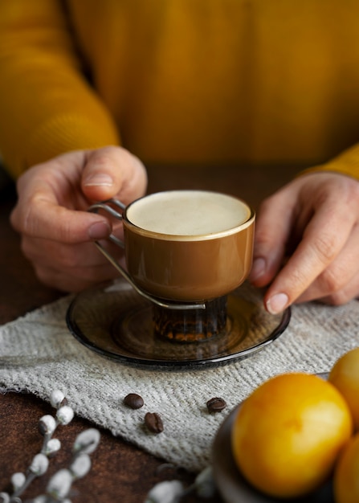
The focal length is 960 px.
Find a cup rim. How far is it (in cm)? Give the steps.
Pixel: (189, 237)
Opposite edges: (124, 224), (254, 218)
Size in the image = sqrt((254 - 124)**2 + (224 - 218)**2) = 130 px
True size ~ 7.8 cm
Distance = focal length * true size / size in the image = 960 * 7.8 / 130 = 57.6 cm
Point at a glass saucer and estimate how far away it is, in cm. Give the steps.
Pixel: (138, 338)
Opposite edges: (67, 324), (279, 333)
Size in the image = sqrt((279 - 67)**2 + (333 - 324)**2) = 212 px
True size ~ 13.7 cm
Distance = focal length * true size / size in the image = 960 * 13.7 / 212 = 62.0 cm
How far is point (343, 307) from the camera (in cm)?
66.9
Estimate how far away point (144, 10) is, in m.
0.899
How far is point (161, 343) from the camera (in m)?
0.607
